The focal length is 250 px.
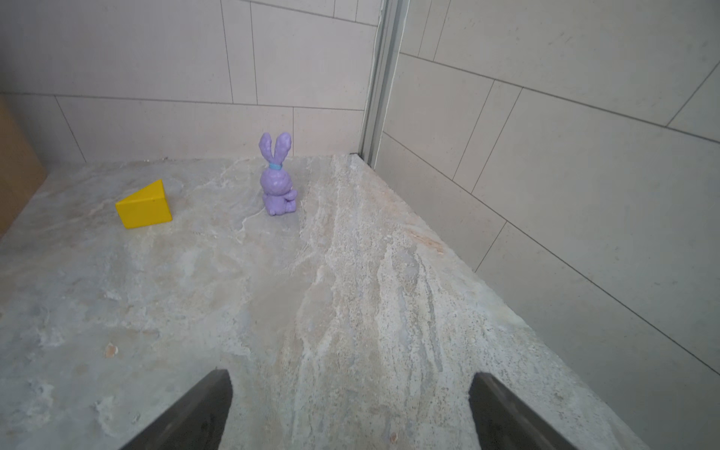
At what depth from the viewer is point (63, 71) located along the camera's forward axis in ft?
1.044

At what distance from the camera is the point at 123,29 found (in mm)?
318

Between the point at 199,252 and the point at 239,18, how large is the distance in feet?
1.030

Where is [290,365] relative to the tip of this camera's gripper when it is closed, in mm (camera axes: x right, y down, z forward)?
(-46, 42, 96)

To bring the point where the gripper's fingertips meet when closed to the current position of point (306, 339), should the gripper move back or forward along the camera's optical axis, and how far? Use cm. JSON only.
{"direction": "forward", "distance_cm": 11.3}

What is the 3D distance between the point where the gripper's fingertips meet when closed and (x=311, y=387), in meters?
0.105

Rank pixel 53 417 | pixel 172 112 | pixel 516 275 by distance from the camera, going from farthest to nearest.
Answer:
pixel 172 112, pixel 516 275, pixel 53 417

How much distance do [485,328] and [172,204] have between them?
1.244ft

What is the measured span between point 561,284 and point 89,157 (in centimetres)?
62.7

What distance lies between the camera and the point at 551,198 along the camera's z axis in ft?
0.822

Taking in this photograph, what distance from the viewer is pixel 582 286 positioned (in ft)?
0.777

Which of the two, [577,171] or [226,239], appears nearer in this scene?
[577,171]

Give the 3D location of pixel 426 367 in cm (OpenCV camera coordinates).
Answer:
(6.1, 10.1, 20.5)

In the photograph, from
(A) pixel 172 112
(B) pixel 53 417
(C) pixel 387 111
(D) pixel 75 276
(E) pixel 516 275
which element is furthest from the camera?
(C) pixel 387 111

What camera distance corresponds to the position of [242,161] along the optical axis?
0.431 meters

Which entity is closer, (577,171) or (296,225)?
(577,171)

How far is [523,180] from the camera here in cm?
27.4

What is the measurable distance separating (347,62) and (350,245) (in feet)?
1.053

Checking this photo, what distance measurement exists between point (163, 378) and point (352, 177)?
0.352m

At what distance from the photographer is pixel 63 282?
0.711 ft

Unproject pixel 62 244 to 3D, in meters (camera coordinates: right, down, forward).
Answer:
(-0.285, 0.008, 0.248)

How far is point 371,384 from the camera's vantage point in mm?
189

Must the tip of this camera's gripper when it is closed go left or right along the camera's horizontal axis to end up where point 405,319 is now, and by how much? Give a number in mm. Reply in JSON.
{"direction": "right", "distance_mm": 50}

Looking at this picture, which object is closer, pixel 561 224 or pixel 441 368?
pixel 441 368

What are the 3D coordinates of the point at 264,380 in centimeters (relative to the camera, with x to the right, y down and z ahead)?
(-6.2, 9.7, 18.1)

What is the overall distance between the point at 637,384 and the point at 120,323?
0.427m

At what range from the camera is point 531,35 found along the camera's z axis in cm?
24.7
